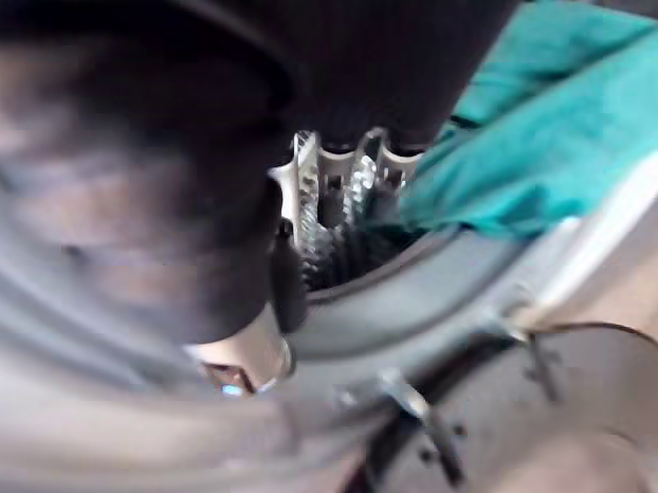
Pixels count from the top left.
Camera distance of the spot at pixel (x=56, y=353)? 5.3in
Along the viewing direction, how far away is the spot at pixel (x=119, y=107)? 1.6in
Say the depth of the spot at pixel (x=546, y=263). 10.0in
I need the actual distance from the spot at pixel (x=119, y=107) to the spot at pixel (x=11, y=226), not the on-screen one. 5.0in
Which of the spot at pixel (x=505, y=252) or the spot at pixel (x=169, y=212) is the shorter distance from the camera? the spot at pixel (x=169, y=212)
